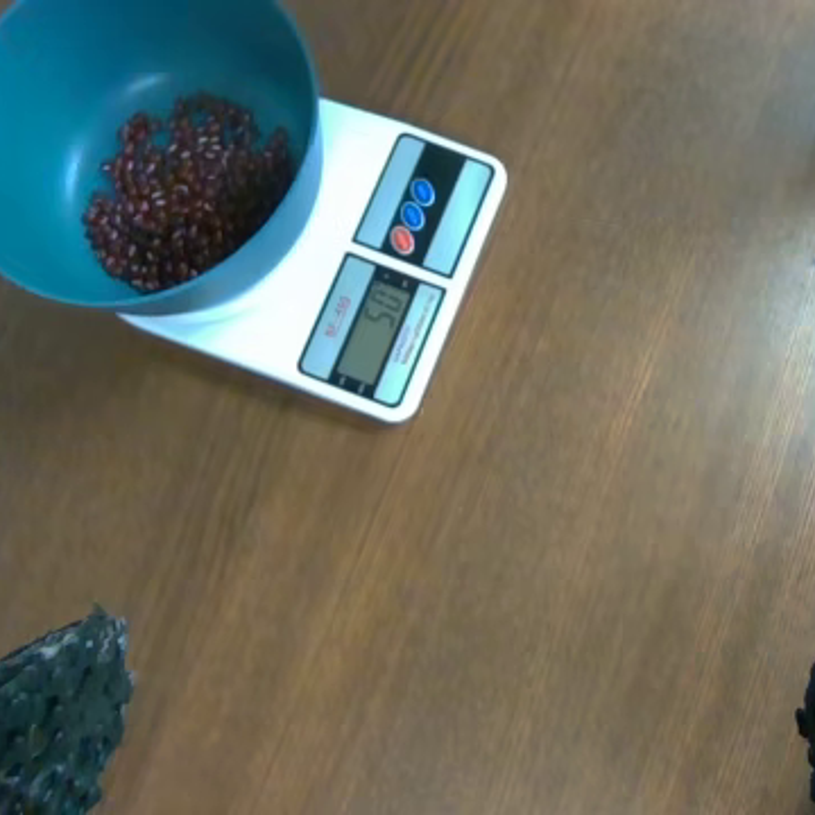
<question>With depth held fixed, what translation aligns the gripper with the teal-blue bowl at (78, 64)?</question>
<answer>About 198 millimetres to the left and 67 millimetres up.</answer>
<question>What distance is the white scale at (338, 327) from the robot's fingertips?</question>
<answer>I'd put it at 298 millimetres.</answer>
